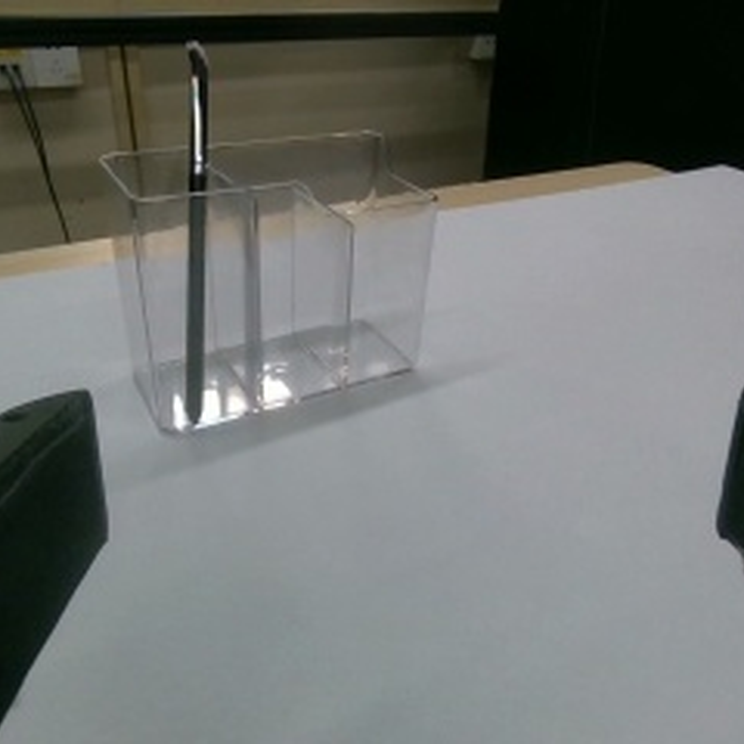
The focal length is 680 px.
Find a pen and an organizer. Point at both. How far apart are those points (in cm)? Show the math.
Pen: pixel (196, 51), depth ~ 27.4 cm
Organizer: pixel (317, 224), depth ~ 26.0 cm
Gap in the image plane ~ 9.0 cm
Depth gap = 27.4 - 26.0 = 1.4 cm
Straight-line distance = sqrt(gap in the image plane**2 + depth gap**2) = sqrt(9.0**2 + 1.4**2) = 9.1 cm
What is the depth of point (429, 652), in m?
0.200
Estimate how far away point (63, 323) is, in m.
0.355
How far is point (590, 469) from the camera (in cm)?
27.3
